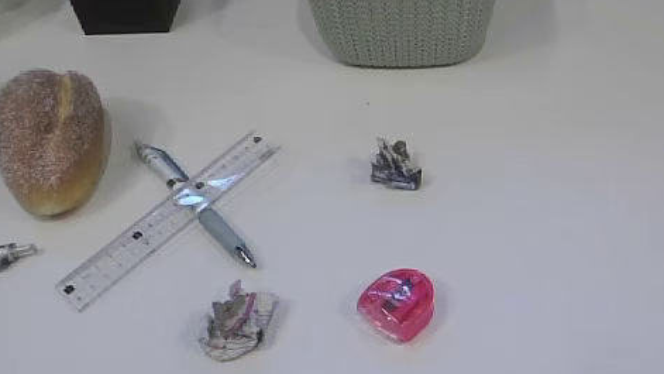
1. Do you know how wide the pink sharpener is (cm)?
3.9 centimeters
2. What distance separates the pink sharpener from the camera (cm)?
38.1 centimeters
